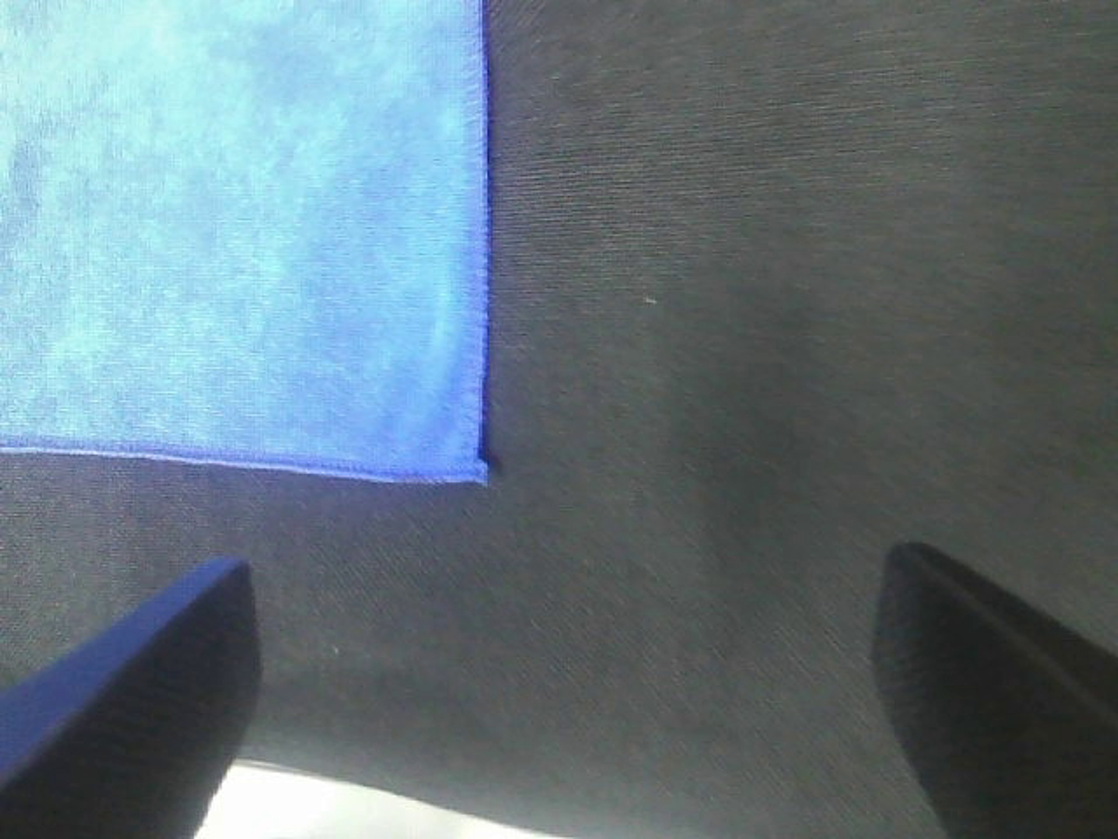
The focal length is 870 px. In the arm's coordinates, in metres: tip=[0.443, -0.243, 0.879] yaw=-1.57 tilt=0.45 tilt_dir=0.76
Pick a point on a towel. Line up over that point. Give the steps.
Towel: pixel (241, 184)
Spot straight below the gripper: (690, 486)
Error right in the image ≈ -0.137 m
Error up in the image ≈ 0.087 m
Image right, in the arm's axes = (cos(yaw), sin(yaw)) = (cos(-1.57), sin(-1.57)) = (0.001, -1.000)
Image up, in the arm's axes = (-sin(yaw), cos(yaw)) = (1.000, 0.001)
Move = error right × image right + error up × image up = -0.137 × (0.001, -1.000) + 0.087 × (1.000, 0.001) = (0.087, 0.137) m
New position = tip + move = (0.443, -0.243) + (0.087, 0.137) = (0.530, -0.106) m
Distance to move = √(0.087² + 0.137²) = 0.162 m
Lined up before moving (within 0.02 m)? 0.162 ≥ 0.02, so no
